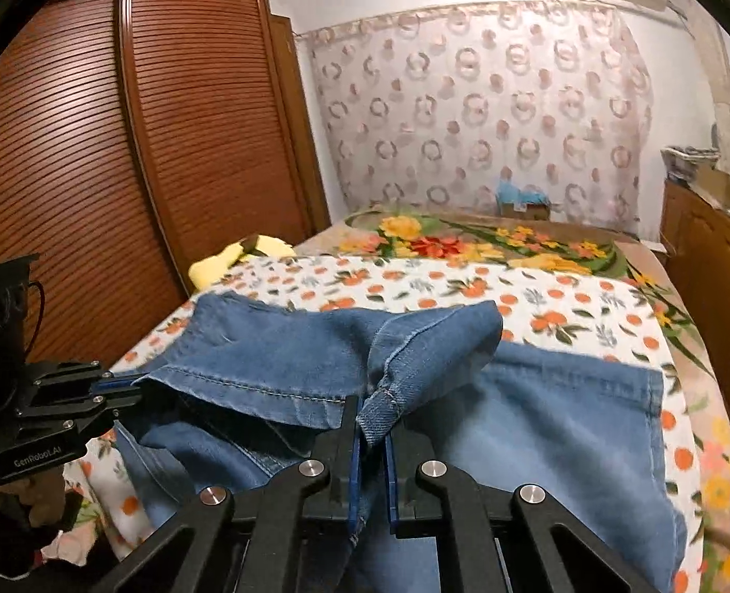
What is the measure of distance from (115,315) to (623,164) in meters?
2.48

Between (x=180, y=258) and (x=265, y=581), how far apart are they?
3.458ft

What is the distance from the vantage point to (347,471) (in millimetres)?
81

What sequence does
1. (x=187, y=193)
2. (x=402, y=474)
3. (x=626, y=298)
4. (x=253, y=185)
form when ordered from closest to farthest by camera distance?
(x=402, y=474), (x=626, y=298), (x=187, y=193), (x=253, y=185)

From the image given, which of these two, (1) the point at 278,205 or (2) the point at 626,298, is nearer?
(2) the point at 626,298

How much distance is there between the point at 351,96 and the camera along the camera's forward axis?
1.93 meters

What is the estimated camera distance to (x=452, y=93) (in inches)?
66.42

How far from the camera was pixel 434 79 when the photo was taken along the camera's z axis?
1677 millimetres

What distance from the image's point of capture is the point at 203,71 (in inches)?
33.22

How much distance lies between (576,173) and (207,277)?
1.98 meters

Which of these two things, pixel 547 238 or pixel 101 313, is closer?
pixel 101 313

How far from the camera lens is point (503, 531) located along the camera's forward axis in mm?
63

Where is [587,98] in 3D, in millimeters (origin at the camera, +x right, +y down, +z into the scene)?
(1259, -1192, 1316)

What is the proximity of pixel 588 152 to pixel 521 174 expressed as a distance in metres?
0.47

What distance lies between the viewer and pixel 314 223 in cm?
152.1

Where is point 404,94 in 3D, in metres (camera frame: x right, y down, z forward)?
(0.241, -1.291, 1.804)

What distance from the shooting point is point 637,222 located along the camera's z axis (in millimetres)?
1498

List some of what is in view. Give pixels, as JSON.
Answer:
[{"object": "jeans", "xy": [554, 413]}, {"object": "bed", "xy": [554, 305]}]
